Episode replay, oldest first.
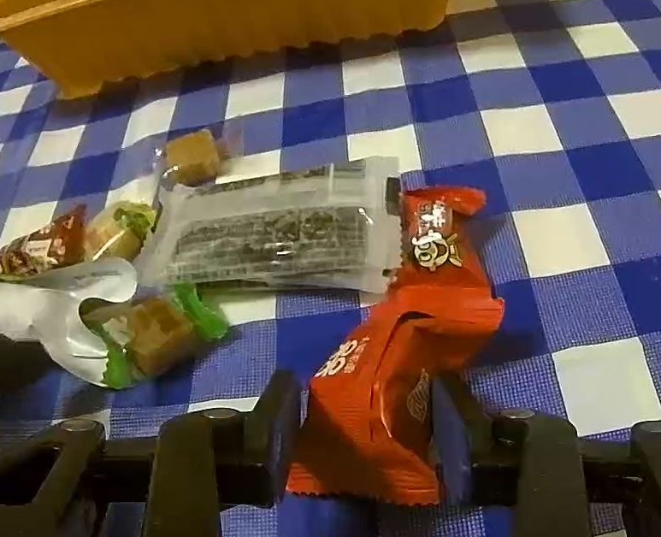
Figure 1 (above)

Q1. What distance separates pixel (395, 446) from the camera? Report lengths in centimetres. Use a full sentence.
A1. Pixel (395, 446) is at a depth of 12.8 cm.

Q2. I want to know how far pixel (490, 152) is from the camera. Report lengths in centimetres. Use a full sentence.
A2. The distance between the lens and pixel (490, 152) is 23.6 cm.

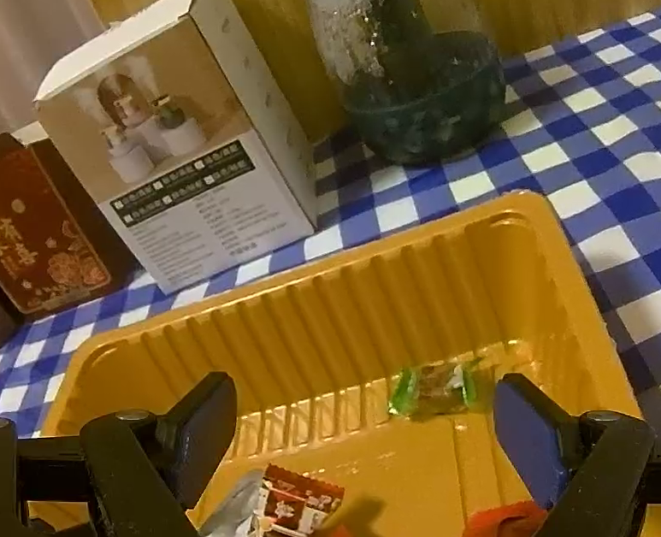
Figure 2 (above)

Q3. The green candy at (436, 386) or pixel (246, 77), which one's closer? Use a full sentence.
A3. For pixel (246, 77) versus the green candy at (436, 386), closer to the camera is the green candy at (436, 386).

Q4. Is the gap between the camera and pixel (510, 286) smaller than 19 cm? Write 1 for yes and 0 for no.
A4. 0

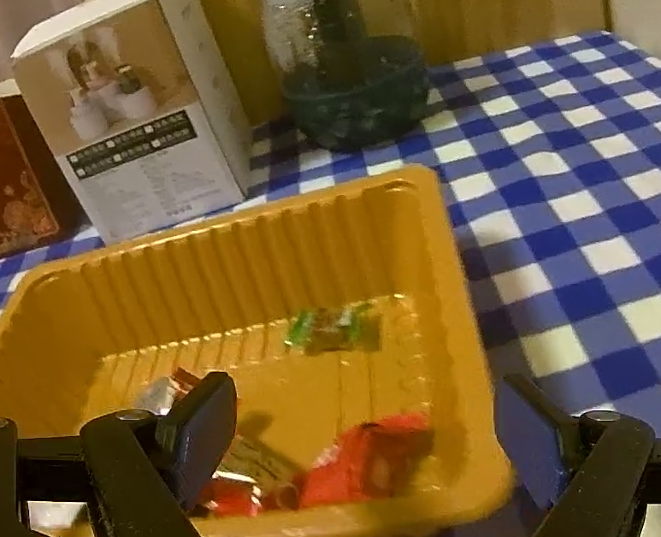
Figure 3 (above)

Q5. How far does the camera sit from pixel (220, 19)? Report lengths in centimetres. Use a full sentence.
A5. Pixel (220, 19) is at a depth of 56.3 cm.

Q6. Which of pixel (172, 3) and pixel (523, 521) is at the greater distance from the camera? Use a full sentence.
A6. Of pixel (172, 3) and pixel (523, 521), the more distant from the viewpoint is pixel (172, 3).

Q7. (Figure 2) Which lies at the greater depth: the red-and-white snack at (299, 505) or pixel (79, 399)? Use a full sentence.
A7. Comparing how far the red-and-white snack at (299, 505) and pixel (79, 399) are from the camera, the farther is pixel (79, 399).

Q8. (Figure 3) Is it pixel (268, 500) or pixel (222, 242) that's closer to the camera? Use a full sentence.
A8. The nearer to the camera, of pixel (268, 500) and pixel (222, 242), is pixel (268, 500).

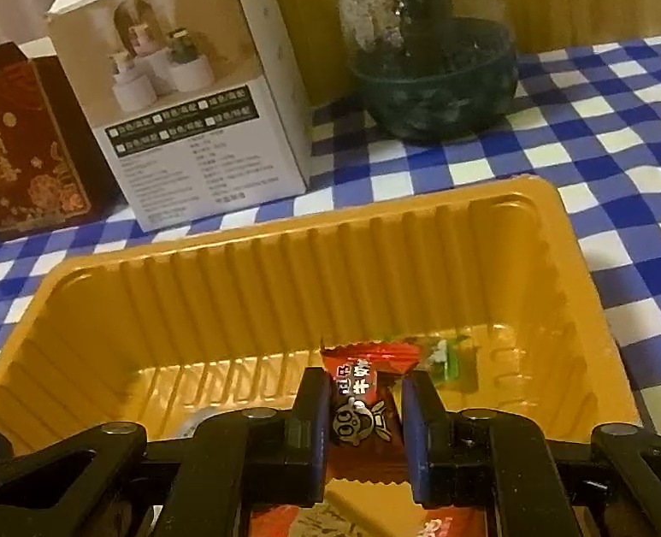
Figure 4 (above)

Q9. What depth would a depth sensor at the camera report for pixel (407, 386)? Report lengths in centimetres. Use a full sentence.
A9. Pixel (407, 386) sits 12.5 cm from the camera.

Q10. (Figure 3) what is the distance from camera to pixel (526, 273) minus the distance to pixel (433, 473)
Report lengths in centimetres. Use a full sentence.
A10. The front-to-back separation from pixel (433, 473) back to pixel (526, 273) is 8.8 cm.

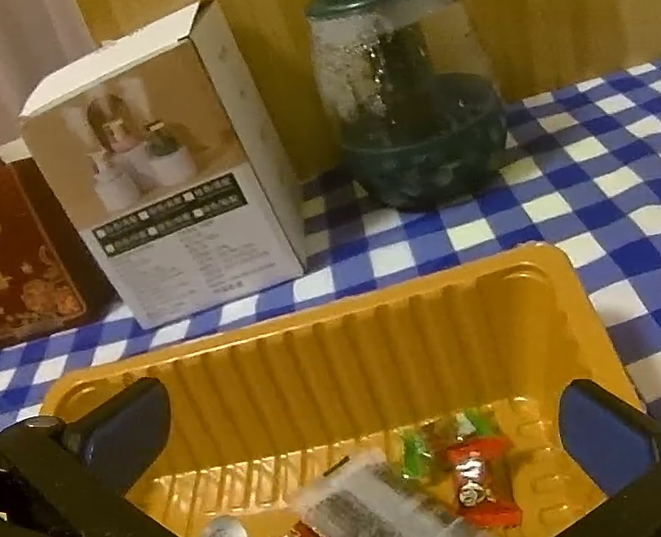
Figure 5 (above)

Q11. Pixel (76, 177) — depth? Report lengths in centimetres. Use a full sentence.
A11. From the viewpoint of this photo, pixel (76, 177) is 39.9 cm away.

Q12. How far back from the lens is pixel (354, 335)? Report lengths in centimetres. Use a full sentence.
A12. The z-distance from the camera to pixel (354, 335) is 29.4 cm.

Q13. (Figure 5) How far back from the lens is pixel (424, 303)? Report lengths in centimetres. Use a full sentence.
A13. The distance between the lens and pixel (424, 303) is 28.4 cm.

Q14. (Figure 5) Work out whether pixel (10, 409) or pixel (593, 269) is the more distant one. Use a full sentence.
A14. For pixel (10, 409) versus pixel (593, 269), the deeper object is pixel (10, 409).

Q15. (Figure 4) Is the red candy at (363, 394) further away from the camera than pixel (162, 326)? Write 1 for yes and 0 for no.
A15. 0

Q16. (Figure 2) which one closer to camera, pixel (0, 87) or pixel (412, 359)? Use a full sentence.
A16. Comparing pixel (0, 87) and pixel (412, 359), the smaller distance from the camera belongs to pixel (412, 359).

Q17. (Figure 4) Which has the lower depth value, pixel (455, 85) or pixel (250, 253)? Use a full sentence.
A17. Between pixel (455, 85) and pixel (250, 253), the one closer to the camera is pixel (250, 253).

